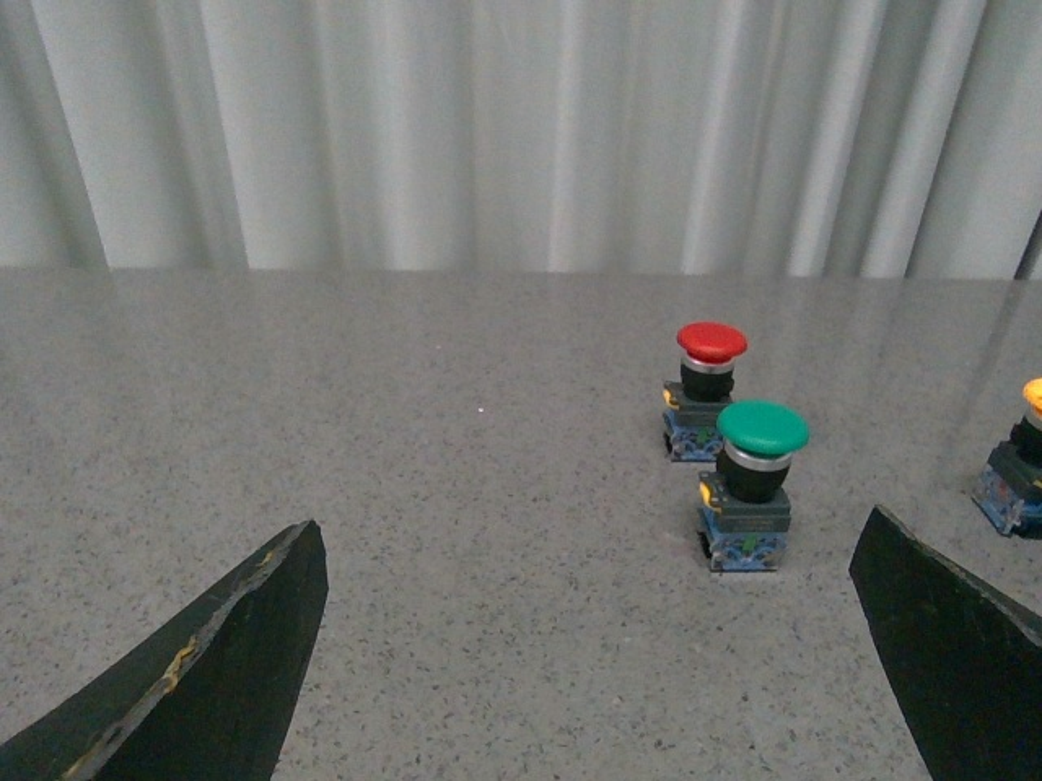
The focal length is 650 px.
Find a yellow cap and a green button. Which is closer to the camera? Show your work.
Yellow cap: at (1033, 391), depth: about 31.6 cm
Green button: at (769, 430), depth: about 27.6 cm
Compare the depths: 27.6 < 31.6
Answer: green button
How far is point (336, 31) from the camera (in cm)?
59.5
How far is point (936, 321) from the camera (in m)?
0.58
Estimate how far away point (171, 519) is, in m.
0.33
